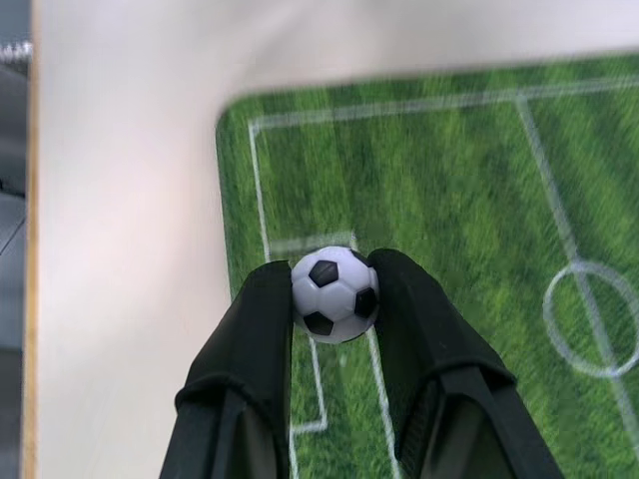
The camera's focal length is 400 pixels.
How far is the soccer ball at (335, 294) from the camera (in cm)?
9.0
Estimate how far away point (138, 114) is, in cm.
16.6
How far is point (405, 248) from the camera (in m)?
0.149
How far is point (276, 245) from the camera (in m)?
0.148
